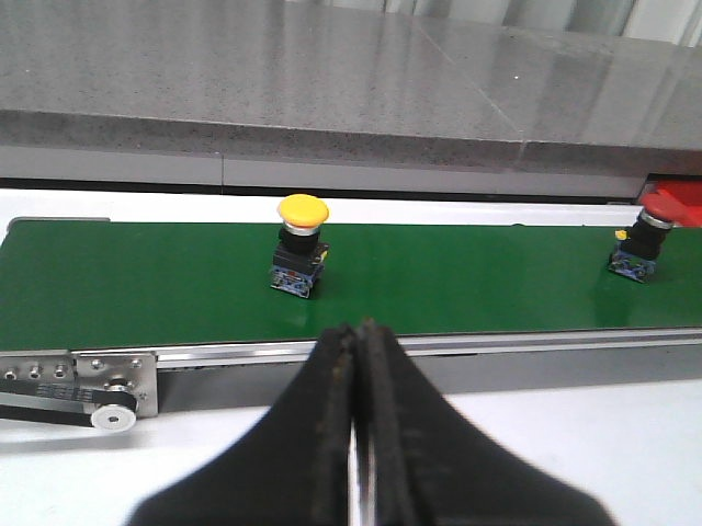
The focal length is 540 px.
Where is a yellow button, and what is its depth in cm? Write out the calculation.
Location: (303, 210)
Opposite edges: (279, 210), (328, 210)
Size in pixels = 328 − 279 = 49 px
Physical size ≈ 3.7 cm
Distance = focal length × physical size ÷ size in pixels = 540 × 3.7 ÷ 49 = 40.8 cm
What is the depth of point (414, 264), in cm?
48.1
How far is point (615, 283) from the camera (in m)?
0.497
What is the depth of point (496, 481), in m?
0.063
